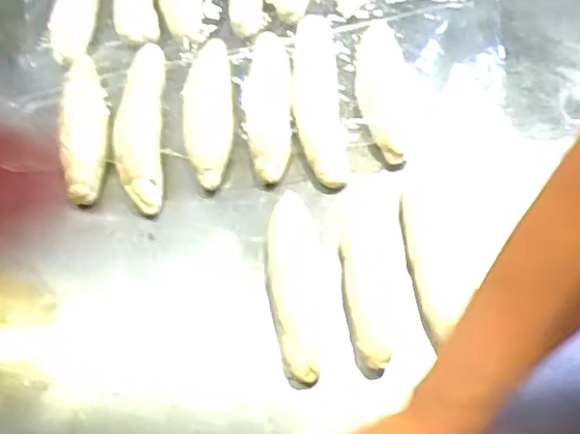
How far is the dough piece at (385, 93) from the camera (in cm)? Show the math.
Edge pixels: (369, 24), (401, 165)
True span ≈ 12.3 cm
Span in pixels = sqrt((401 - 369)^2 + (165 - 24)^2) = 145 px
Focal length ≈ 650 px
Depth = focal length * true span / span in pixels = 650 * 12.3 / 145 = 55.1 cm
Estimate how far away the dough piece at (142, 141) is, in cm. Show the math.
Edge pixels: (146, 43), (143, 215)
True span ≈ 15.2 cm
Span in pixels = sqrt((146 - 143)^2 + (215 - 43)^2) = 172 px
Depth = focal length * true span / span in pixels = 650 * 15.2 / 172 = 57.4 cm
